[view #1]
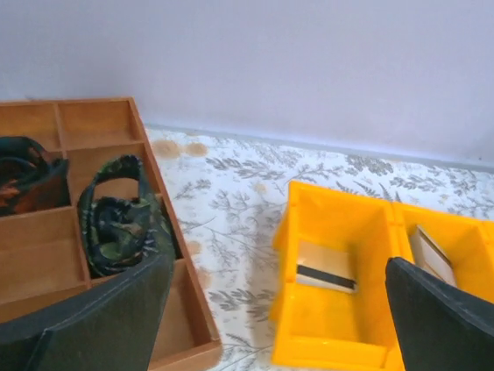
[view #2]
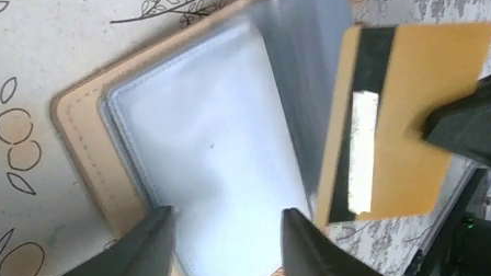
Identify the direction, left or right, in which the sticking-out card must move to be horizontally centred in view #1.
Left.
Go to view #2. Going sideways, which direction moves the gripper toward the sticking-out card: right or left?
Right.
